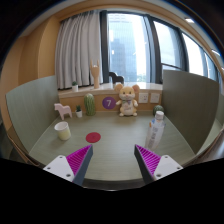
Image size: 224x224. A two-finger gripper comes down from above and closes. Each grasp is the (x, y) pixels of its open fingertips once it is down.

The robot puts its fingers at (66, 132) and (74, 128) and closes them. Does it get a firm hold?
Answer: No

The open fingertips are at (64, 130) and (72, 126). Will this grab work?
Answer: Yes

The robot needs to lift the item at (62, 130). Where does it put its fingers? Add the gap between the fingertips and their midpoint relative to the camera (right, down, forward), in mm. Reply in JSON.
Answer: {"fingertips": [[57, 134], [69, 128]], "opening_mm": 90, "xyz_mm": [-285, 117, 448]}

